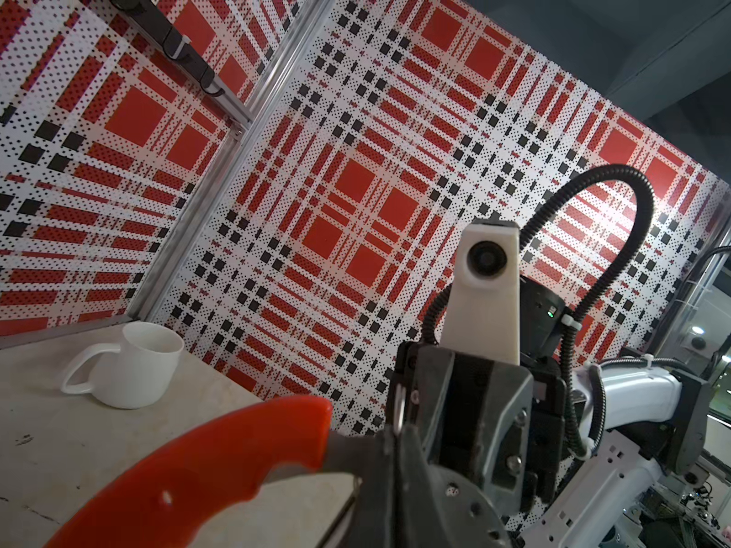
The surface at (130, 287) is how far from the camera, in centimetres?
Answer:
69 cm
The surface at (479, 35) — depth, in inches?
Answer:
26 in
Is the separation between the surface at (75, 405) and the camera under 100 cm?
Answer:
Yes
